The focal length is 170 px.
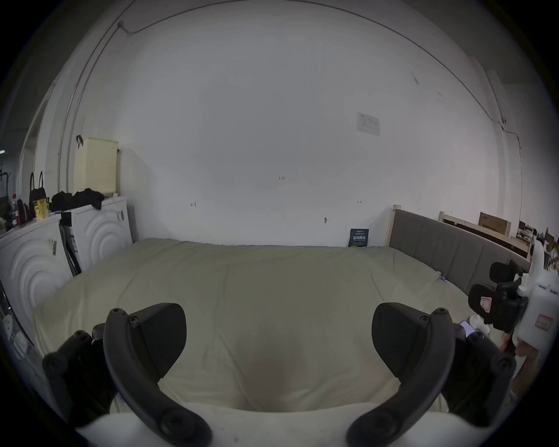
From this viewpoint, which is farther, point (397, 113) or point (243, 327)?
point (397, 113)

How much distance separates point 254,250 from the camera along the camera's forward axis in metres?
1.025

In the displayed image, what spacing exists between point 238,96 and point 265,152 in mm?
490

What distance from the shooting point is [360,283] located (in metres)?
0.678

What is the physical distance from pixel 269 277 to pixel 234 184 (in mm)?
690

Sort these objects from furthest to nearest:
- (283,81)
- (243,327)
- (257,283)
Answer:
(283,81) > (257,283) > (243,327)

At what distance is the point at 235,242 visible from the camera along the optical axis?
1197 millimetres

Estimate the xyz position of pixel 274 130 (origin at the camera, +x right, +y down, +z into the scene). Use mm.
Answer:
(-32, -646, 1025)

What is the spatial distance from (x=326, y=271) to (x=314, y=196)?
56.7cm

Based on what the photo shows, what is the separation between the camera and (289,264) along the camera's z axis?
0.861 meters

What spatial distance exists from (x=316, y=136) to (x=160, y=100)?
133.7 centimetres

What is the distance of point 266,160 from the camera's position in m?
1.074

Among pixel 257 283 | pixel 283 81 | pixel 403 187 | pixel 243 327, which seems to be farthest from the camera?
pixel 403 187

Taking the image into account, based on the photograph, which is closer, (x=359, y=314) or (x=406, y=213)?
(x=359, y=314)

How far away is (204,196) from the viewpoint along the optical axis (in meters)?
1.107

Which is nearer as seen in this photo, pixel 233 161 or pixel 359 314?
pixel 359 314

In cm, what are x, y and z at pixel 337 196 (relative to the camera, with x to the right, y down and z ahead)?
(42.1, -20.5, 115.9)

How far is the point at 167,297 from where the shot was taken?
0.502 metres

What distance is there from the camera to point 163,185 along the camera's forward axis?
106.4 centimetres

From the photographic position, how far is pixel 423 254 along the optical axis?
785 millimetres

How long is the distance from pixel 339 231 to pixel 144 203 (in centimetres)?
161.7

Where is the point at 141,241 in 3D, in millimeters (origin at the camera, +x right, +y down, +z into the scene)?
(-1044, 130, 962)

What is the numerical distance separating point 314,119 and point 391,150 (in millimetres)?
695
